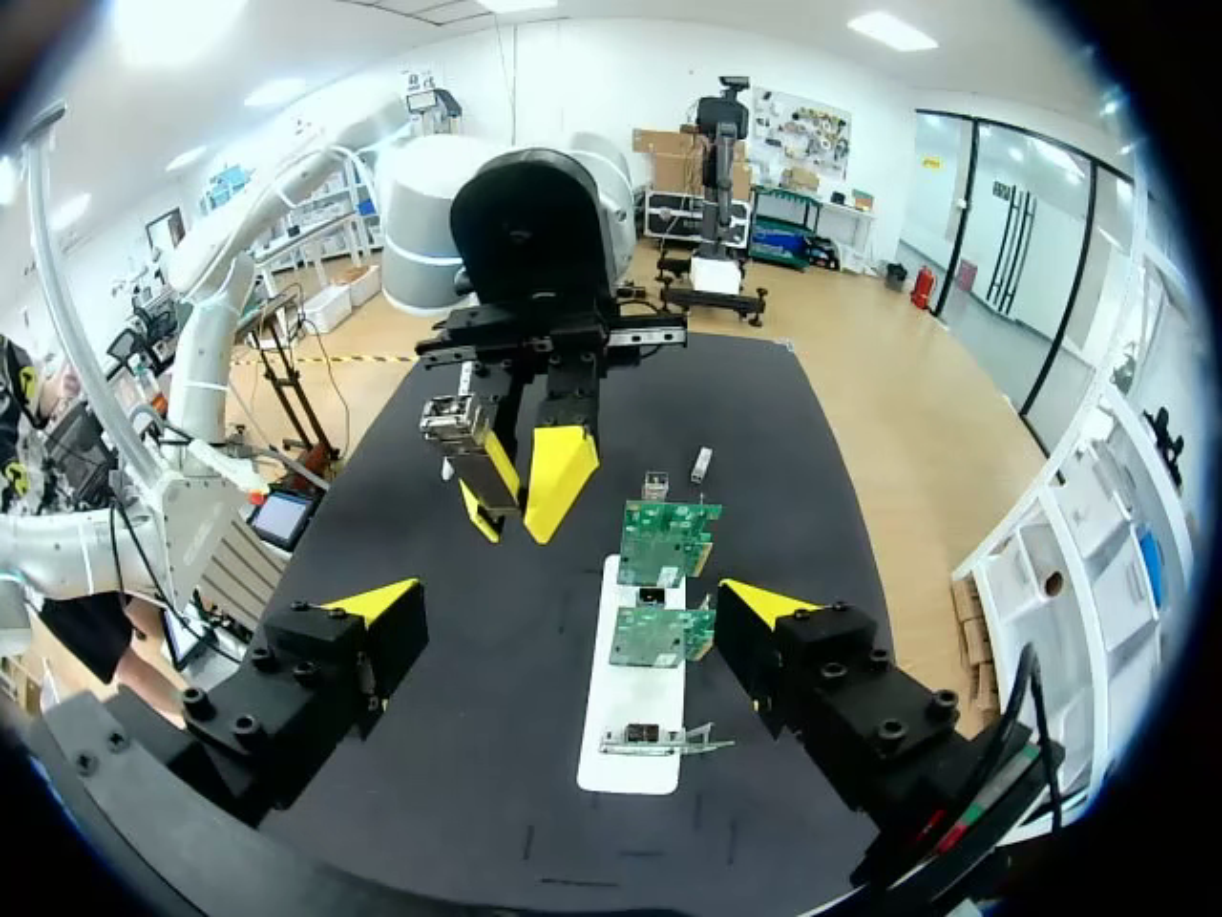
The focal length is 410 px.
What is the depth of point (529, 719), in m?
0.278
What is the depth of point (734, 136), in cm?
168.2
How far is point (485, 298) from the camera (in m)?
0.189
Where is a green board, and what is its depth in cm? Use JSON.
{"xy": [669, 539], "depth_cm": 28.7}
